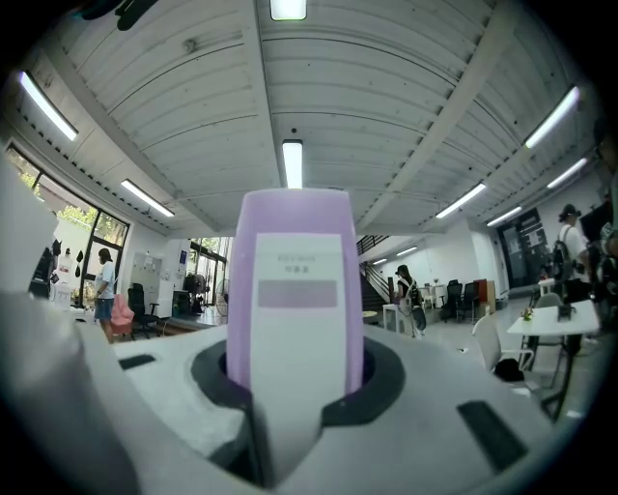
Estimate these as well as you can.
Q: Assess if the surface at (x=376, y=248) is at a larger distance from the camera than the surface at (x=298, y=110).
A) No
B) Yes
A: B
Q: From the viewpoint of this shot, is the surface at (x=285, y=126) under 1m away?
A) No
B) Yes
A: A
Q: Give the depth of the surface at (x=182, y=261) relative to the camera.
A) 4.22m
B) 1.13m
C) 2.72m
D) 1.76m
A: A
Q: How far into the scene is the surface at (x=315, y=166), counting from the camera?
A) 0.75m
B) 0.46m
C) 1.20m
D) 1.93m
A: D
Q: does the surface at (x=426, y=252) sit further than 9.8m away from the lens
A) Yes
B) No
A: B
Q: Quick sanity check: the surface at (x=182, y=290) more than 2m out from the camera?
A) Yes
B) No
A: A
